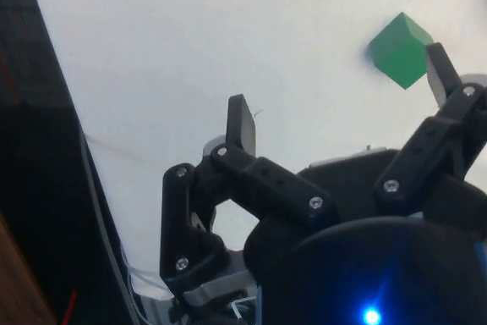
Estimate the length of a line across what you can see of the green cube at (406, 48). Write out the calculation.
Actual size ≈ 6.4 cm
Edges: (383, 72), (425, 30)
Size in pixels = sqrt((425 - 383)^2 + (72 - 30)^2) = 59 px
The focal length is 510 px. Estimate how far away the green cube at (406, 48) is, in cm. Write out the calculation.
Depth = focal length * actual size / size in pixels = 510 * 6.4 / 59 = 55.3 cm
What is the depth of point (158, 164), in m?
0.72
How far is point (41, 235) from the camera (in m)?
1.23
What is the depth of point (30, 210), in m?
1.29
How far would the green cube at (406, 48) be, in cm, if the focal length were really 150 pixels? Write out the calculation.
Depth = focal length * actual size / size in pixels = 150 * 6.4 / 59 = 16.3 cm
